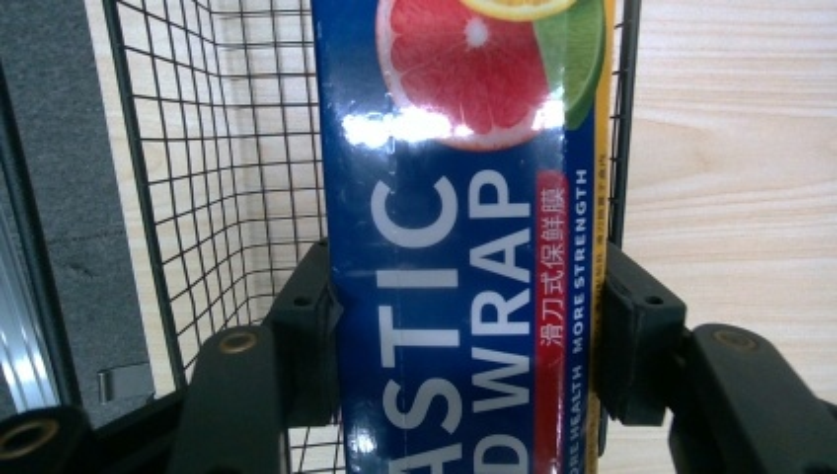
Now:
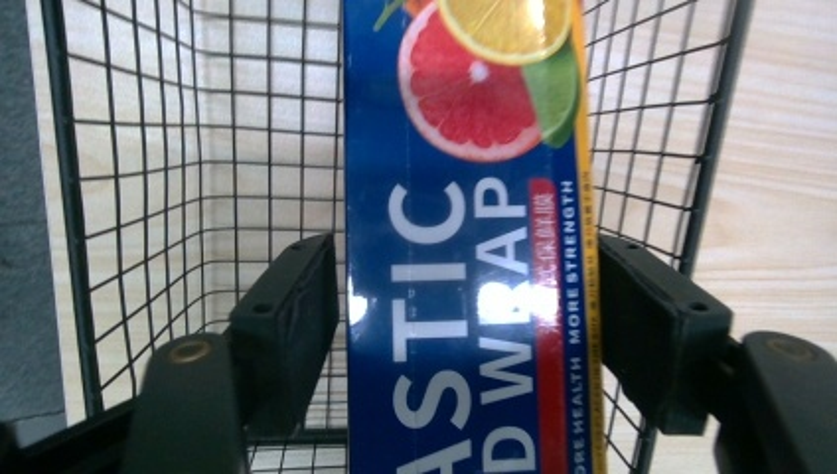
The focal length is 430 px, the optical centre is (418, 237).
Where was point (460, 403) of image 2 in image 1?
moved
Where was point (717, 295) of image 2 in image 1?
[707, 220]
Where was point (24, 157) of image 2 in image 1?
[93, 176]
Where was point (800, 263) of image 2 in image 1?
[790, 183]
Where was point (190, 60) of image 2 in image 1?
[214, 58]
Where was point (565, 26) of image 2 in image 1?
out of view
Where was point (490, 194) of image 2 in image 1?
moved
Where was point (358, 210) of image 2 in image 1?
moved
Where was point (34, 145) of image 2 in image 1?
[100, 164]
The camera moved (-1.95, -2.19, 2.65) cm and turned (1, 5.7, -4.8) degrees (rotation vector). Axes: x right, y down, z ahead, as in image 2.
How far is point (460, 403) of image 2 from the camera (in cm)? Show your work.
Match in image 1: it moved, so can't triangulate
Estimated depth ≈ 6.8 cm
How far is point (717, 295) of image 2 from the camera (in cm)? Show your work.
Match in image 1: (707, 220)
Lens distortion: small
With the camera's turn undone = (707, 220) rotated by (-1, -5.7, 4.8) degrees = (649, 249)
Shift in x = 649 - 717 = -68 px
Pixels from centre = 649 - 418 = 231 px
Depth = (focal length · move right - pixels from centre · move ahead) / shift = (430 · (-1.95) - 231 · 2.65) / (-68) = (-838.5 - 612.15) / (-68) = -1450.65 / (-68) = 21.3 cm
